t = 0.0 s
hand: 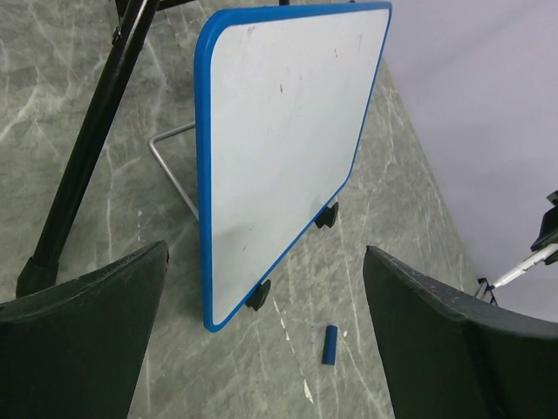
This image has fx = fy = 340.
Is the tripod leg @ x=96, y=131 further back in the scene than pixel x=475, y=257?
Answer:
no
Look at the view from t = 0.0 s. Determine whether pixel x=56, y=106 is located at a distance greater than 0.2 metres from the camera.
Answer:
yes
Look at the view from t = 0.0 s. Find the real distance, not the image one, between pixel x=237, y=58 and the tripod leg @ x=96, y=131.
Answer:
0.088 metres
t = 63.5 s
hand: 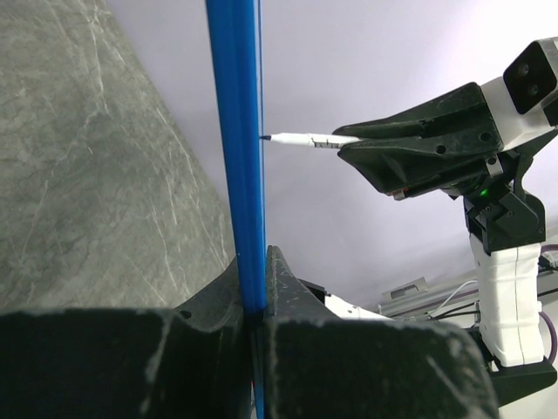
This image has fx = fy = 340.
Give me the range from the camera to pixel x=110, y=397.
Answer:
0.030 metres
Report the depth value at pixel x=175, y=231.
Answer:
0.500 metres
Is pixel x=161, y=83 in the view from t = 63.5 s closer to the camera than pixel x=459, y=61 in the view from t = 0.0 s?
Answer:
yes
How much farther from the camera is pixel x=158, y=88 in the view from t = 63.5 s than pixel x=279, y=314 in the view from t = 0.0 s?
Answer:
0.302 metres
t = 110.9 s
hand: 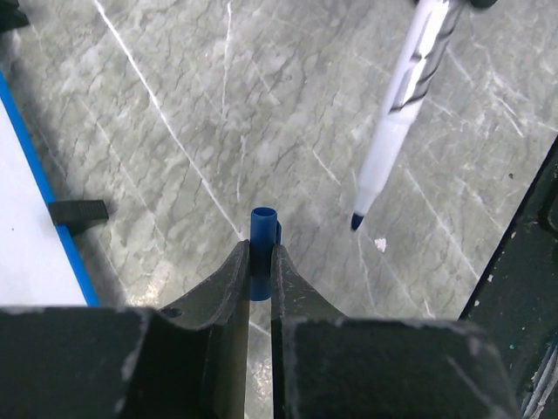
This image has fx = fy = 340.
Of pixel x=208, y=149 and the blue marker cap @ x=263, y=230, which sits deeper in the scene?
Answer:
pixel x=208, y=149
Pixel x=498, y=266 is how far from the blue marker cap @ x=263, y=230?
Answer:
0.194 metres
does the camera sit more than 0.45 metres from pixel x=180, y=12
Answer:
no
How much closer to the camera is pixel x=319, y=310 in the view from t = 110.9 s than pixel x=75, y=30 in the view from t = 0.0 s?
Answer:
0.199 metres
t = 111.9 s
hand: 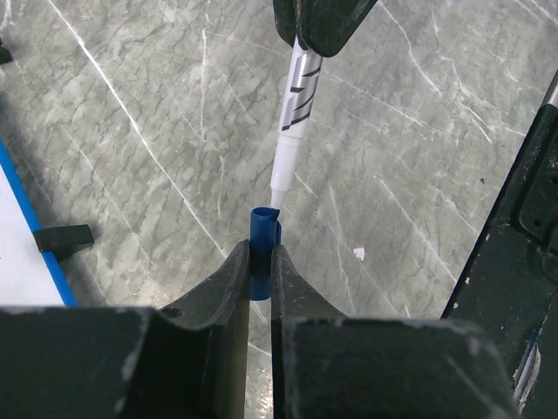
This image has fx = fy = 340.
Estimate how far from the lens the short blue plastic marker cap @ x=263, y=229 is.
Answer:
0.138 metres
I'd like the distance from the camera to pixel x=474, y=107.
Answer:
0.279 metres
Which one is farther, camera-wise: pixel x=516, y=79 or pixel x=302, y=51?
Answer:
pixel x=516, y=79
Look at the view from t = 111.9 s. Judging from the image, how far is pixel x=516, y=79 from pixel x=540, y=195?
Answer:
0.105 metres
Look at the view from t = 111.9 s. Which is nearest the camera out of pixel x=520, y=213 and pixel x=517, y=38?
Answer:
pixel x=520, y=213
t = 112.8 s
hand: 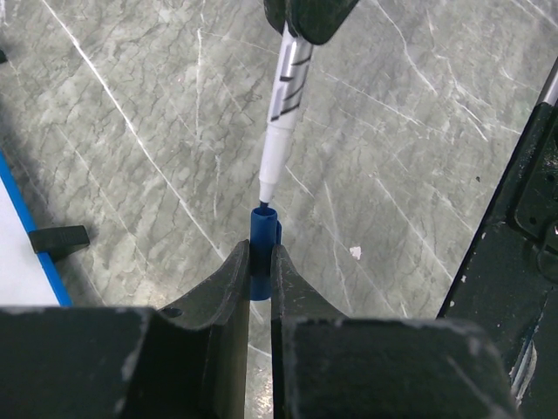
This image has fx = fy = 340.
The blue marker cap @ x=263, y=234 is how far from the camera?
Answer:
0.139 metres
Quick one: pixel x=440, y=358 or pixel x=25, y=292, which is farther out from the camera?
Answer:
pixel x=25, y=292
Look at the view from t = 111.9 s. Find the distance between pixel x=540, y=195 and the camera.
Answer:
0.259 metres
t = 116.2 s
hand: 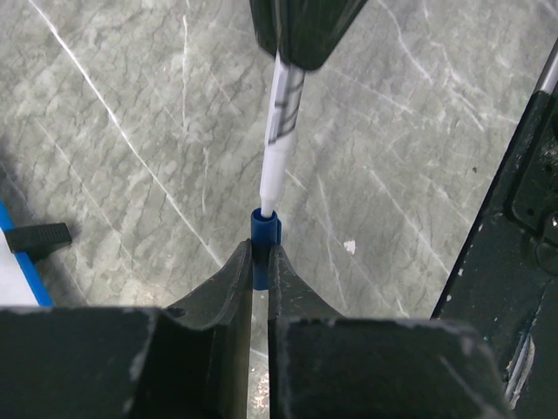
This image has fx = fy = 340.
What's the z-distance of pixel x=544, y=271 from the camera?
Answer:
0.246 metres
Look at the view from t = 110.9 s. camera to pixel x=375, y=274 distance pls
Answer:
0.230 metres
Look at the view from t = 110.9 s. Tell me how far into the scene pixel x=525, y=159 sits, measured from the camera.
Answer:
0.259 metres
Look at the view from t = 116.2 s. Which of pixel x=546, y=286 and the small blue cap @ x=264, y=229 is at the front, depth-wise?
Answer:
the small blue cap @ x=264, y=229
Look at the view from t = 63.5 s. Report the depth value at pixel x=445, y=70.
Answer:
0.588 metres
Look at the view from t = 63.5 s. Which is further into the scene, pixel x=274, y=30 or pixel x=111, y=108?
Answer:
pixel x=274, y=30
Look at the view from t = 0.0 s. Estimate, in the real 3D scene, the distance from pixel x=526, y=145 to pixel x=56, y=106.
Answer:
0.806 metres
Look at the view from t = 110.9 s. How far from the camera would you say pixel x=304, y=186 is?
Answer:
0.235 metres
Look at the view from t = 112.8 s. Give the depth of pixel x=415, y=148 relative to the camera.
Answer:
0.265 metres
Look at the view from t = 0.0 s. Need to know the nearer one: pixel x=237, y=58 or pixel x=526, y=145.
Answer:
pixel x=237, y=58
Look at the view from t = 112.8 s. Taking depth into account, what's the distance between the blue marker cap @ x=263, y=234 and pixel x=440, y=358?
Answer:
0.109 metres
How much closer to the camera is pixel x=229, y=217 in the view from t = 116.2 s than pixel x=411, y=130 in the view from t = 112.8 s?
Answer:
0.039 metres
